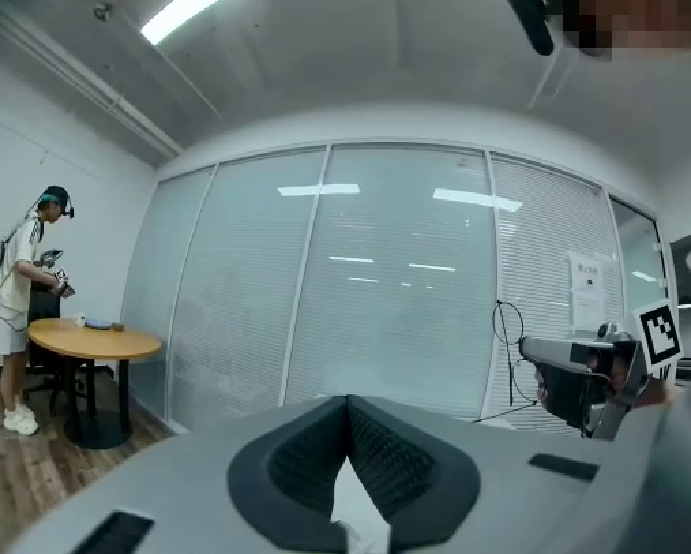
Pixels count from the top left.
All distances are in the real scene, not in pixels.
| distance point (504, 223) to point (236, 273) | 178.8 centimetres |
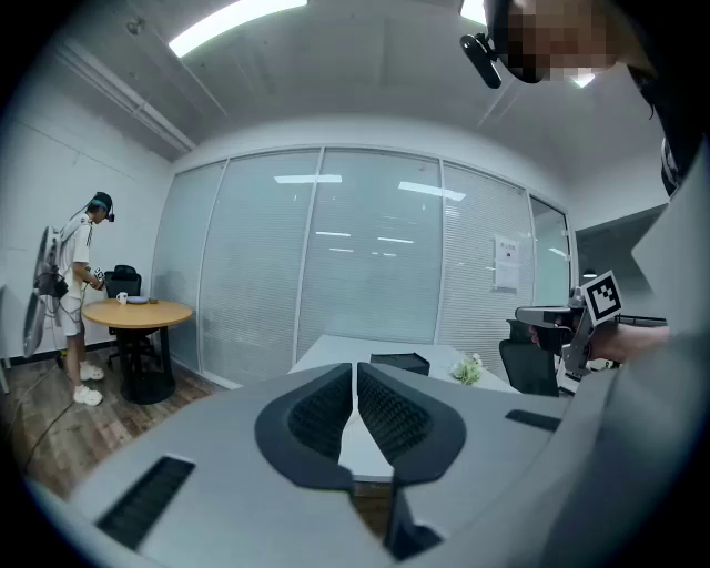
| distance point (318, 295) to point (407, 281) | 71.1 centimetres |
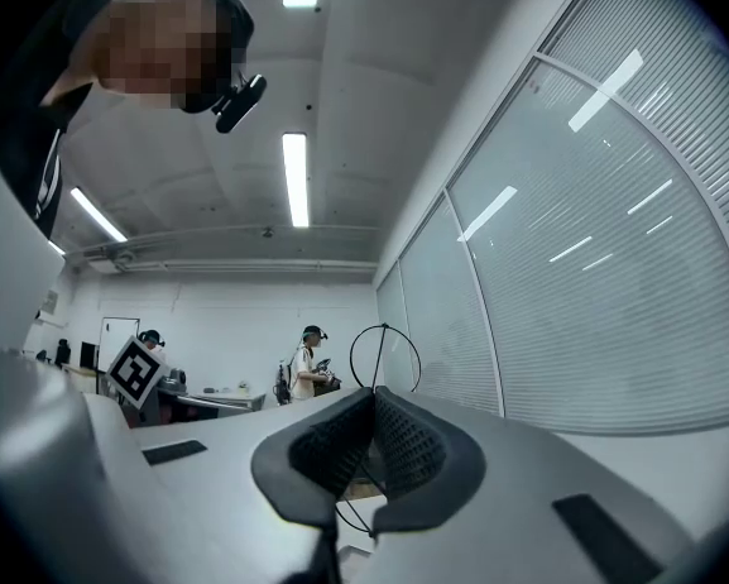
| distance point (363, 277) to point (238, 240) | 266.5 centimetres |
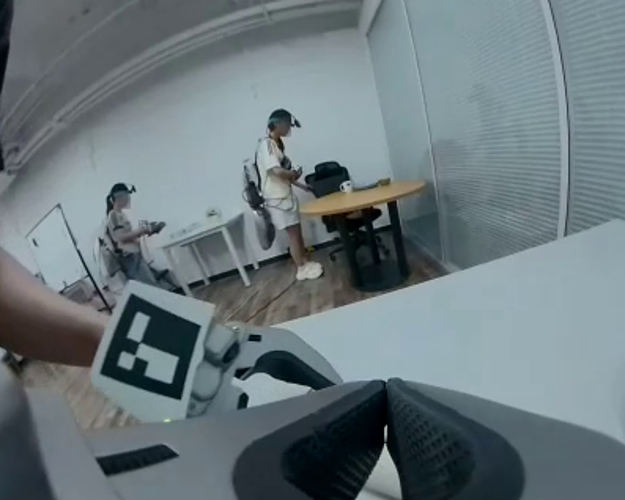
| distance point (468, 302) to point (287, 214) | 218.2 centimetres |
